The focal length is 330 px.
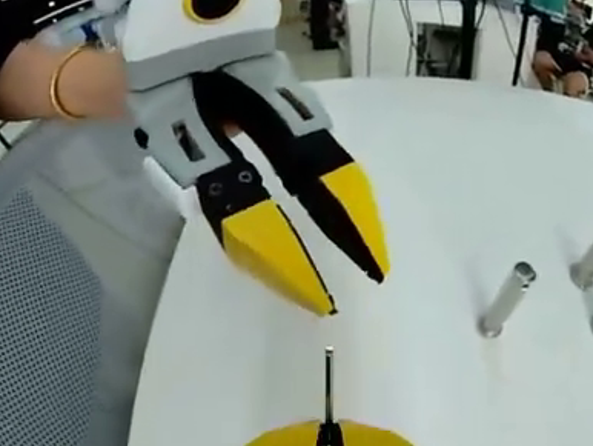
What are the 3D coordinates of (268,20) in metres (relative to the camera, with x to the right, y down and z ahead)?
(-0.015, -0.099, 0.136)

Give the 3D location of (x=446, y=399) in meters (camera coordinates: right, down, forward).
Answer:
(0.087, 0.099, 0.153)

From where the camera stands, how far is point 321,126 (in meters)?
0.14

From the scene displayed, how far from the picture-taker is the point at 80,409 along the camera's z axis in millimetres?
189

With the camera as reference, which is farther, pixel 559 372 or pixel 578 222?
pixel 578 222

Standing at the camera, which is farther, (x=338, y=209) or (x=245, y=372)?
(x=245, y=372)

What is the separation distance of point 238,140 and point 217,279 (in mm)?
213

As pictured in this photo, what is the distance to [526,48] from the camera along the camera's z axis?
1440 millimetres

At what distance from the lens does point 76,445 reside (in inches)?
6.77

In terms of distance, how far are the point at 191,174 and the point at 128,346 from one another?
0.22 meters

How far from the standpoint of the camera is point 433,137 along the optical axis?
13.60 inches

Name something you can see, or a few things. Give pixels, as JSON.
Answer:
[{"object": "cotter pin", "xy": [327, 385]}]

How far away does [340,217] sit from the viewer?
12.8 cm

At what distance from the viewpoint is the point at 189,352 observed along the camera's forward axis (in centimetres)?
20.2

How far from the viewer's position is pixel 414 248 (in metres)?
0.24

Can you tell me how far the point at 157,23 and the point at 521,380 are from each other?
267 mm

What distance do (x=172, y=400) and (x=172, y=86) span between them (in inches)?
7.27

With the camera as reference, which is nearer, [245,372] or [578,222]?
[245,372]
